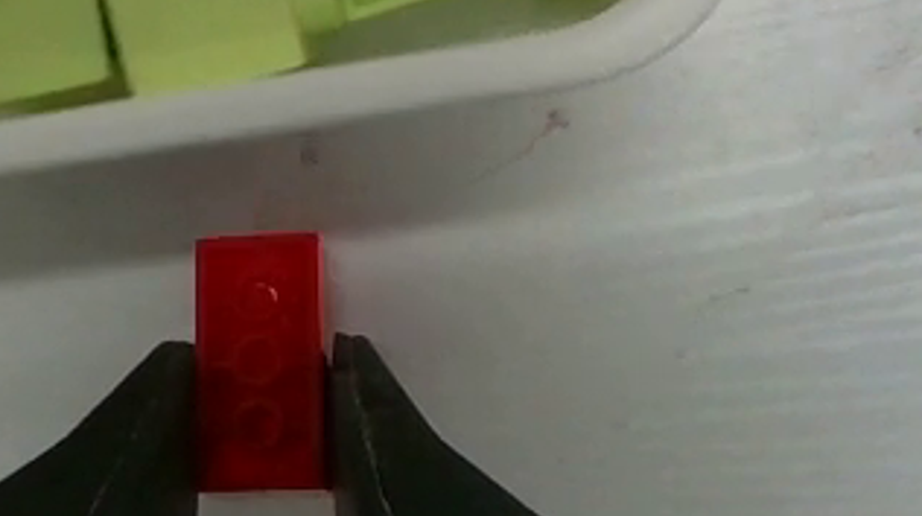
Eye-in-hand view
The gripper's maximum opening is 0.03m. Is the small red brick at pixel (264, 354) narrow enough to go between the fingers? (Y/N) Y
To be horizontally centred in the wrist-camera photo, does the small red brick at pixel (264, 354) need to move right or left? Right
